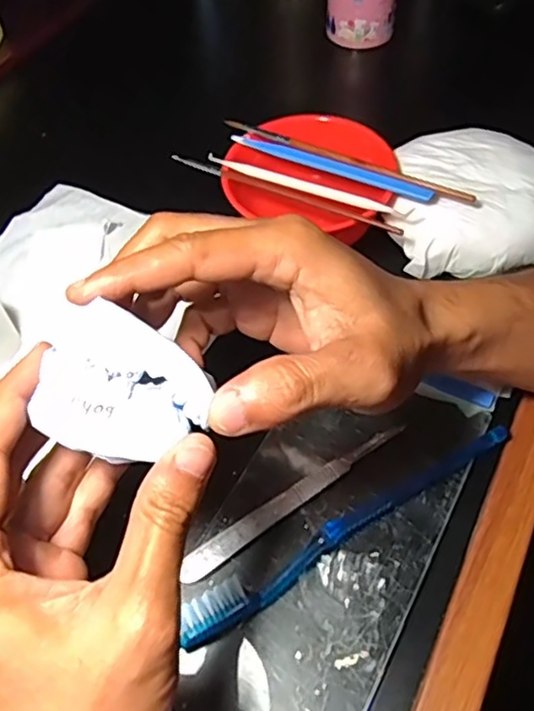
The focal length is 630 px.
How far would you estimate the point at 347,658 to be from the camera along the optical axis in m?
0.291

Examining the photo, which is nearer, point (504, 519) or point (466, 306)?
point (466, 306)

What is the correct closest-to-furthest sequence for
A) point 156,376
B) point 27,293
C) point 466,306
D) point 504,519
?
point 156,376, point 466,306, point 504,519, point 27,293

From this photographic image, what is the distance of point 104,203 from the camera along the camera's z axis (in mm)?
449

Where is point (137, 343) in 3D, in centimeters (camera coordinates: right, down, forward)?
(-4.5, -0.5, 22.1)

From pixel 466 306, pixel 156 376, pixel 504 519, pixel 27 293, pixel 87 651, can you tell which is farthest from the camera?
pixel 27 293

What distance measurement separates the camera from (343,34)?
55.6cm

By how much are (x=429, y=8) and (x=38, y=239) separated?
479mm

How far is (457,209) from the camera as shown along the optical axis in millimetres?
386

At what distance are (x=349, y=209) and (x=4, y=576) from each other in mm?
272

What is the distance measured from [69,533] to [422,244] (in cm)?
25.7

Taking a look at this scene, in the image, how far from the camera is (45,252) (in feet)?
1.380

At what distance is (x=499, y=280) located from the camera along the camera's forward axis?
29.6 centimetres

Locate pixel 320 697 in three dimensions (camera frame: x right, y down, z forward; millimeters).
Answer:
(23, 145, 284)

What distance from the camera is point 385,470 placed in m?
0.335

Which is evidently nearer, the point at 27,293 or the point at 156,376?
the point at 156,376

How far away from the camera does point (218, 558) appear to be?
31.3cm

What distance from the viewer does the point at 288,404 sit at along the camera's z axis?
0.220 m

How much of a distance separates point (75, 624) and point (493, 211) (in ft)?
1.056

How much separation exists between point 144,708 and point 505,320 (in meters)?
0.208

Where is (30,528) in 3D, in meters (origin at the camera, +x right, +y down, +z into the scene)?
(-0.090, 0.065, 0.246)

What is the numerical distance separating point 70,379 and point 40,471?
5.6 cm

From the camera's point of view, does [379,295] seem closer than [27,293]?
Yes
